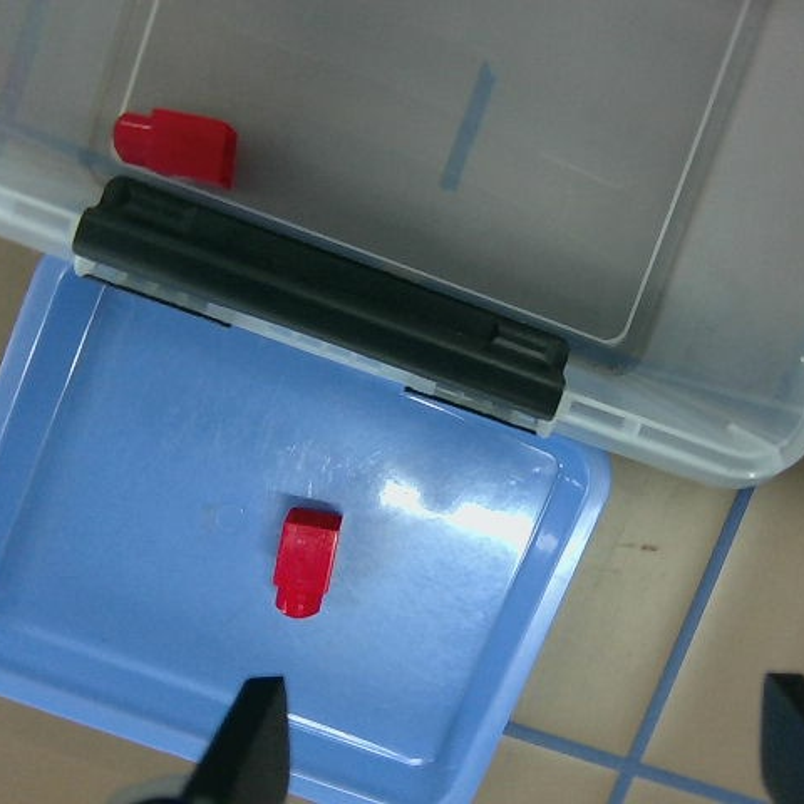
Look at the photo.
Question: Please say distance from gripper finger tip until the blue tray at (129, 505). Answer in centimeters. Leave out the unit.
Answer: 35.4

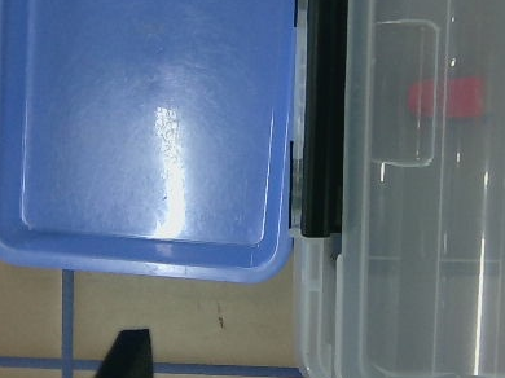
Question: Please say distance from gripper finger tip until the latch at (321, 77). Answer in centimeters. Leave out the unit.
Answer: 19.6

